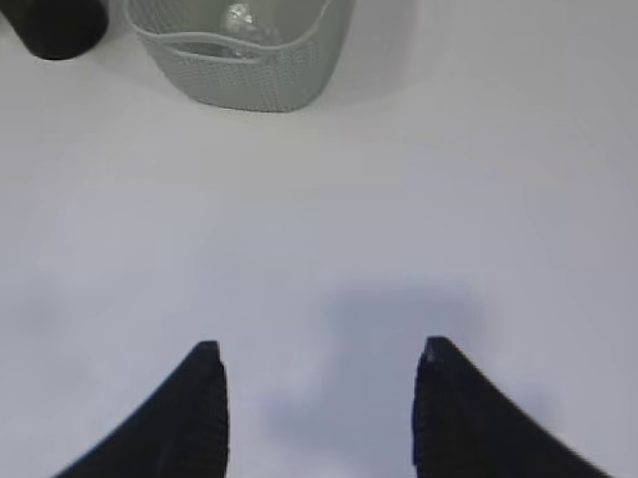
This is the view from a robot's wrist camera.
Query: Is it the spot at pixel (260,160) or the spot at pixel (371,373) that's farther from the camera?
Result: The spot at pixel (260,160).
Query: From this vantage point, how far off is the spot at pixel (437,292)?
Result: About 441 mm.
Query: camera to the spot at pixel (226,292) distance pls
Result: About 452 mm.
